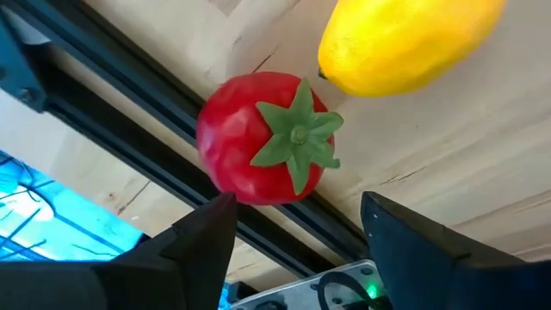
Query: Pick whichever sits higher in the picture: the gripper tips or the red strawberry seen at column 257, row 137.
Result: the red strawberry seen at column 257, row 137
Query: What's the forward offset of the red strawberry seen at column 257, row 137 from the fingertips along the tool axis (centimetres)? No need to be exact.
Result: 2
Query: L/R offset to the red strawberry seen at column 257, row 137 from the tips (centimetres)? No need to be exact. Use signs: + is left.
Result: +2
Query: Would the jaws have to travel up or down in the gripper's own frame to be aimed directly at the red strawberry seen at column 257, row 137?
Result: up
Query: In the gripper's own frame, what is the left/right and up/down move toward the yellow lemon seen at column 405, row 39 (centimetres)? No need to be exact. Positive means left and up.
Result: [-3, +6]
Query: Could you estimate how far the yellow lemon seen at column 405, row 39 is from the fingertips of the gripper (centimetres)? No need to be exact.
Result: 7
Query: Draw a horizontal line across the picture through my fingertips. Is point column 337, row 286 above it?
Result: no
